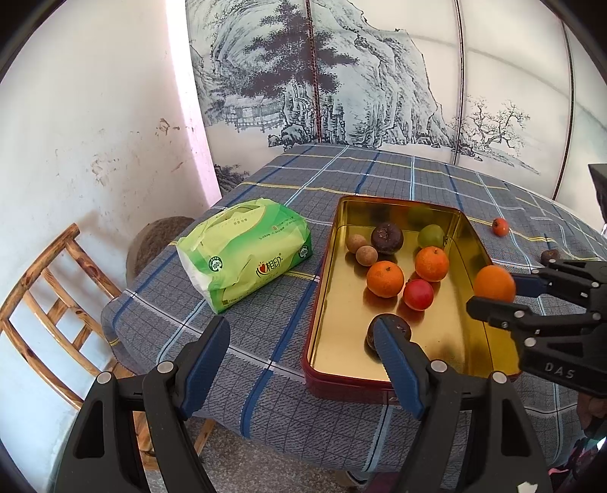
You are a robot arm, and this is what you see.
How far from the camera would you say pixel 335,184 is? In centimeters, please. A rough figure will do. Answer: 44 centimeters
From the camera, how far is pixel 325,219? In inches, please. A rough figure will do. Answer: 14 inches
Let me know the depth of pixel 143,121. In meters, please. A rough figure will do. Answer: 0.61 meters
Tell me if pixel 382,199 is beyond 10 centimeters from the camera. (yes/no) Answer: Yes
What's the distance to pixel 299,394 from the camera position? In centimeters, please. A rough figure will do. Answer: 16 centimeters
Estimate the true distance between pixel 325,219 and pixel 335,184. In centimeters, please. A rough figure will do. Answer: 13 centimeters
